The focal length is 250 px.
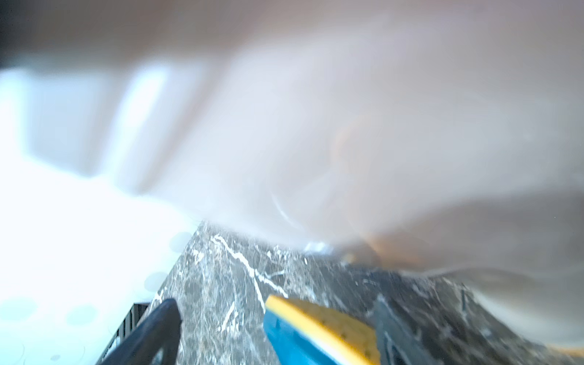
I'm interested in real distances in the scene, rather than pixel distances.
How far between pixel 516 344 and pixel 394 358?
170 millimetres

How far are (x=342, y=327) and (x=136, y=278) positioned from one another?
22.31 inches

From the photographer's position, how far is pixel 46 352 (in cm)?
52.3

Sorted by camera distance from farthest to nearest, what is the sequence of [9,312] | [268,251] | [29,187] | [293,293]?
[9,312] > [29,187] > [268,251] > [293,293]

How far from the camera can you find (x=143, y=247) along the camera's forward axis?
0.56 m

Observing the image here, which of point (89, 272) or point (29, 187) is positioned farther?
point (89, 272)

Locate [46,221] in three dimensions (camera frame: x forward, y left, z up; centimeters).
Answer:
(43.6, 46.3, -6.9)

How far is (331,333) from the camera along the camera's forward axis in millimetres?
187

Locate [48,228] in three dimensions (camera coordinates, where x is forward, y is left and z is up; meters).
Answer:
(0.440, 0.465, -0.081)

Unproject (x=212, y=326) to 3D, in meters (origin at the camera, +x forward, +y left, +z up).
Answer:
(0.390, 0.127, -0.210)

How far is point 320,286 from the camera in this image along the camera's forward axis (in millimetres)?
297

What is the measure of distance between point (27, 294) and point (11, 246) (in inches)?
4.24

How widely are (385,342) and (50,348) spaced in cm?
76.9

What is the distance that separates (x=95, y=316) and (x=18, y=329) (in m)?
0.13

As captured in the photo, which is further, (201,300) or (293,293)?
(201,300)

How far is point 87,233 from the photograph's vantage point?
48.1 cm

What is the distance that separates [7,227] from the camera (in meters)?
0.41

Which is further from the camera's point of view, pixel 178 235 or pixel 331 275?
pixel 178 235

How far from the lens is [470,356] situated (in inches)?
7.84

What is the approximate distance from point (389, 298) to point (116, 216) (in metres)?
0.53

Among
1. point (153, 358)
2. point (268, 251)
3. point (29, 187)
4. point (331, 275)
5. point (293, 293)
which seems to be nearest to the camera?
point (153, 358)

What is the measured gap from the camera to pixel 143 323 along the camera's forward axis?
0.08m

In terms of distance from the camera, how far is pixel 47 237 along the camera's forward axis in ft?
1.46
